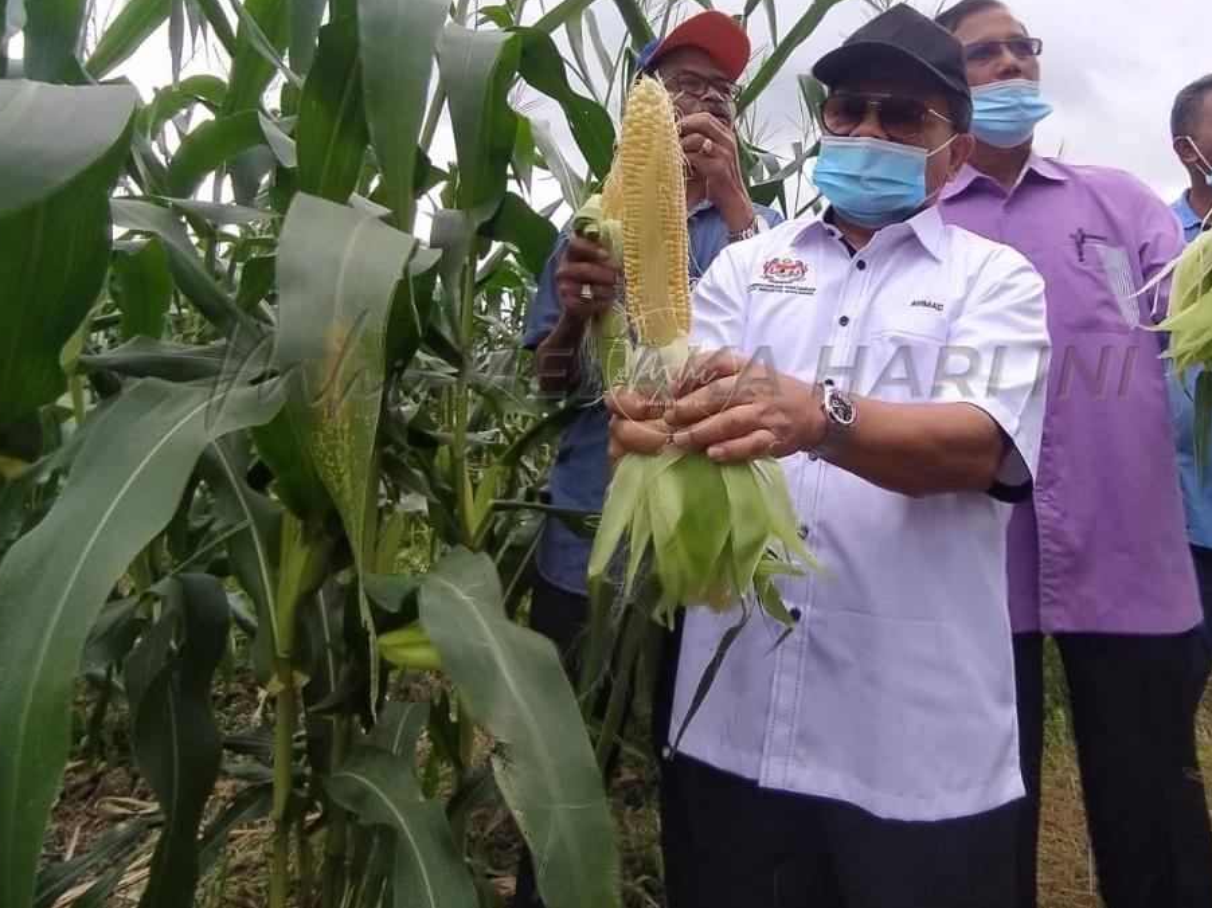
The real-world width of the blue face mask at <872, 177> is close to 0.5ft.
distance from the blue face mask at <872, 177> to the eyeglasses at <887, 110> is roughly 0.3ft
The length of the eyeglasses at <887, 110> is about 0.6ft.
